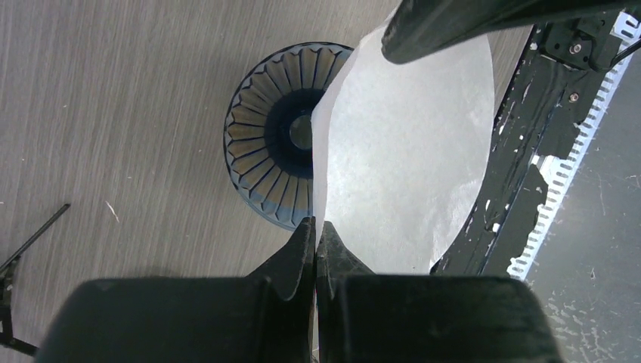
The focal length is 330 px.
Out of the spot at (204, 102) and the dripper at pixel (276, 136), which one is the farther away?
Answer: The spot at (204, 102)
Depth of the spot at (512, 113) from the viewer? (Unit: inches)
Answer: 15.0 inches
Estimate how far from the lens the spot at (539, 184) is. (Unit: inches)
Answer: 15.8 inches
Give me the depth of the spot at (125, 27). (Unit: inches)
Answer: 12.2 inches
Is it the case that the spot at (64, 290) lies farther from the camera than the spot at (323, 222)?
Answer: Yes
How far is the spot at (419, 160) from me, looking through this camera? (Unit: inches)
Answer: 5.4 inches
